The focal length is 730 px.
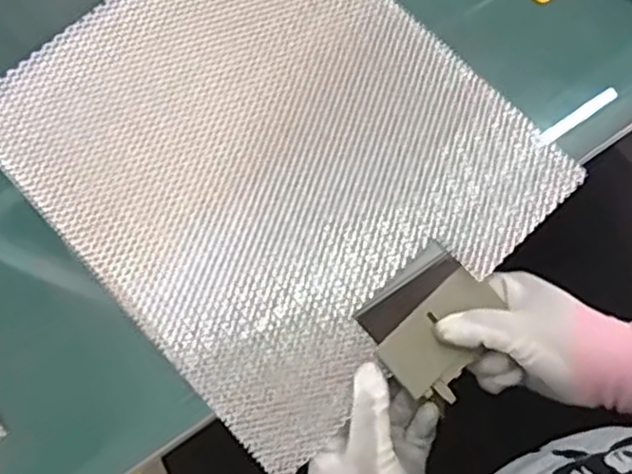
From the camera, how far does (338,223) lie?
19.04 inches

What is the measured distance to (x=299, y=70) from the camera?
520 mm

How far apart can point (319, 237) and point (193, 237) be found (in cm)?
8.3

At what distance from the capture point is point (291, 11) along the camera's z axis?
527 mm

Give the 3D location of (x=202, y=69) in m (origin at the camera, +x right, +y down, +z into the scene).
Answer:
(-0.080, -0.121, 0.529)

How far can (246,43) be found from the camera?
0.529 metres

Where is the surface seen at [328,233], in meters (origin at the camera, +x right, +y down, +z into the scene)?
(0.009, -0.003, 0.483)

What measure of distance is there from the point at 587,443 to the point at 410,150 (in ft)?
0.710

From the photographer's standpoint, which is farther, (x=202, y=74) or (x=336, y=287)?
(x=202, y=74)

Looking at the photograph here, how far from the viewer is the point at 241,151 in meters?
0.508

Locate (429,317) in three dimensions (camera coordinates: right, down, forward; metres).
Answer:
(0.073, 0.052, 0.467)

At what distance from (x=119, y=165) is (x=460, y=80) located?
0.242 metres

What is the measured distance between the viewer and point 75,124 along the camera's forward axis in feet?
1.709

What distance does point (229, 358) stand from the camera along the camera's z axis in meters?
0.467

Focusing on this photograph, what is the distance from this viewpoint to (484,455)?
60.1cm

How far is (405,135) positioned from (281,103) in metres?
0.091

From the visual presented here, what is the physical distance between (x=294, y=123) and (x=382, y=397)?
0.198 meters

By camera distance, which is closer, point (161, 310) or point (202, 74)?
point (161, 310)

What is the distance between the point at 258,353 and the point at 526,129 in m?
0.231

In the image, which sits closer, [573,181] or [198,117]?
[573,181]

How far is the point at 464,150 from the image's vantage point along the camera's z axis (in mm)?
488
